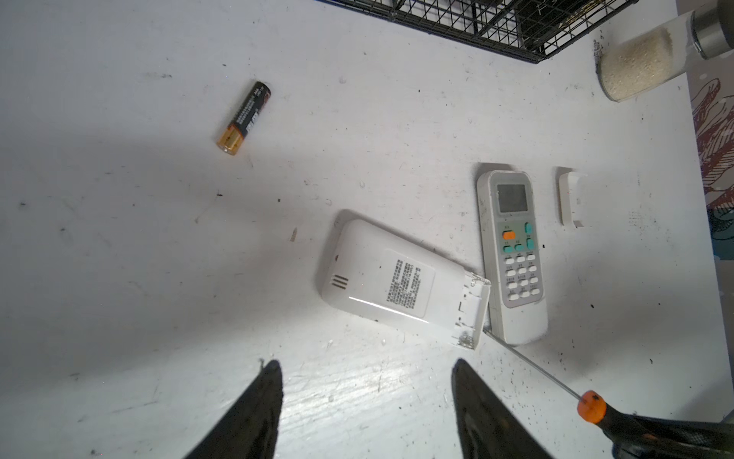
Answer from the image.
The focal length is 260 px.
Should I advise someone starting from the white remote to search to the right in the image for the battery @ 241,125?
no
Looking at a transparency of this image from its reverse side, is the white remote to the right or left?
left
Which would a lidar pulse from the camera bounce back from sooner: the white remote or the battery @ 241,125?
the battery
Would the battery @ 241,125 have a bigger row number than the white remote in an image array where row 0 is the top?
no
